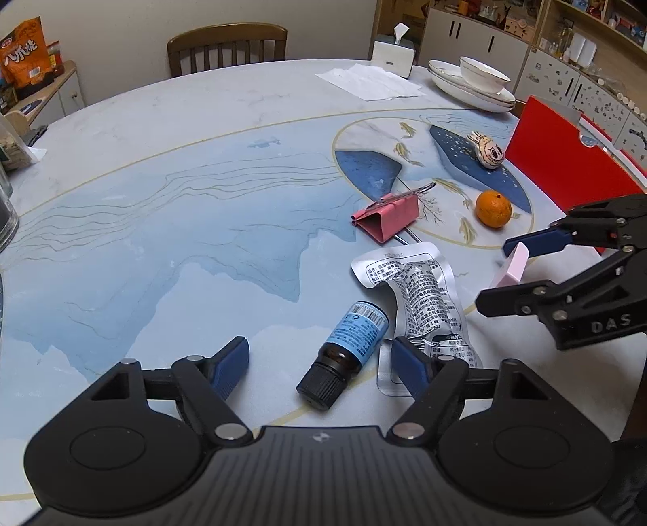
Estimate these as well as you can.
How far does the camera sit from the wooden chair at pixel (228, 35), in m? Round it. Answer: Approx. 0.84 m
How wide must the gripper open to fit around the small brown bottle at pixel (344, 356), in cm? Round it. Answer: Approx. 2 cm
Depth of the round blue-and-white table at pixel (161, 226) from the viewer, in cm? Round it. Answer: Approx. 22 cm
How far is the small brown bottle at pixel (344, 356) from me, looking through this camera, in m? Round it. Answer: Approx. 0.15 m
